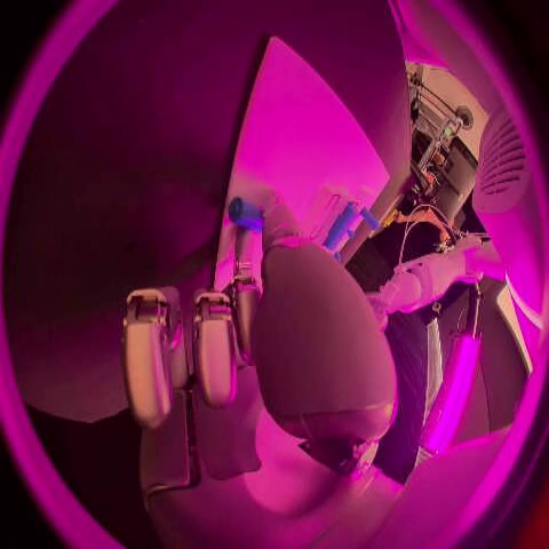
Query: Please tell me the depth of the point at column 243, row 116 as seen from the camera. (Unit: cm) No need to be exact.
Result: Roughly 7 centimetres from the viewpoint.
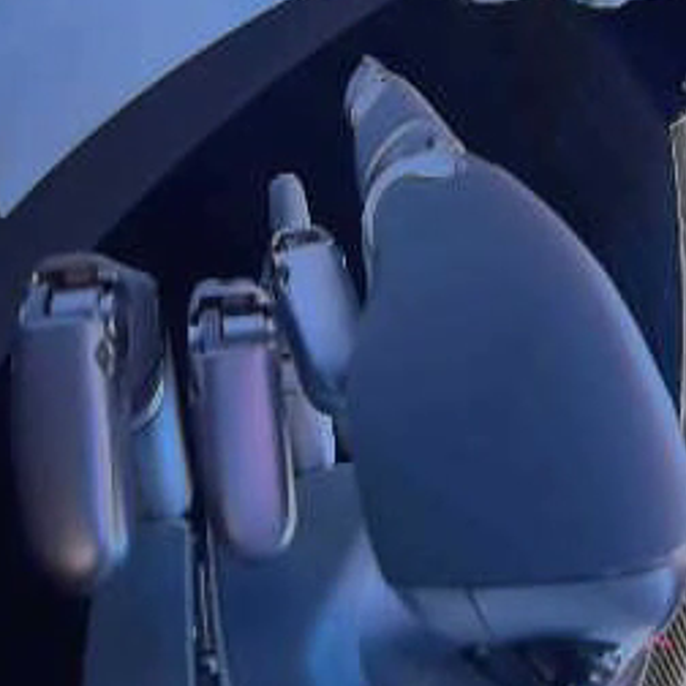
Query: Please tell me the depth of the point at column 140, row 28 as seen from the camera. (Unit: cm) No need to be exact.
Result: Roughly 15 centimetres from the viewpoint.
